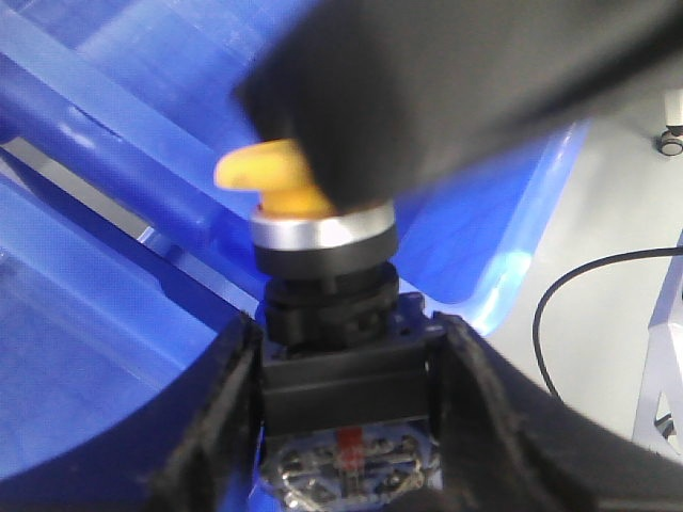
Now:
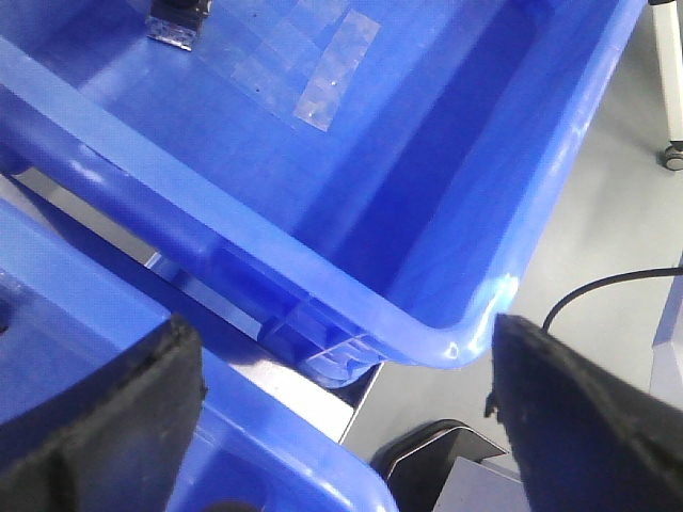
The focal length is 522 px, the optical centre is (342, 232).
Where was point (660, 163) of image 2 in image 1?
[656, 148]
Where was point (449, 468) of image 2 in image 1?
hidden
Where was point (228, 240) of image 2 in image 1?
[228, 209]
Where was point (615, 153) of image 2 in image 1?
[611, 136]
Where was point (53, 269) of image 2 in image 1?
[42, 237]
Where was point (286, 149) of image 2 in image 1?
hidden
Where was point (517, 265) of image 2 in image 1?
[529, 240]
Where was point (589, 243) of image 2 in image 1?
[584, 227]
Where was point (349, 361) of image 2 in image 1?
hidden
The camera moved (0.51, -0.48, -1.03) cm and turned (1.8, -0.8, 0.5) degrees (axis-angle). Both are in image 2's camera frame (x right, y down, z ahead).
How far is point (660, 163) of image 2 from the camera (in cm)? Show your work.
Same point in image 1: (656, 148)
Lens distortion: small
Without the rotation = (656, 148) rotated by (-1.8, 0.8, -0.5) degrees = (664, 161)
Shift in x = 664 - 660 = 4 px, too small to triangulate
Estimated depth ≈ 141.7 cm
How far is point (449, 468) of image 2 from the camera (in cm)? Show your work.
Same point in image 1: hidden, so can't triangulate
Estimated depth ≈ 95.0 cm
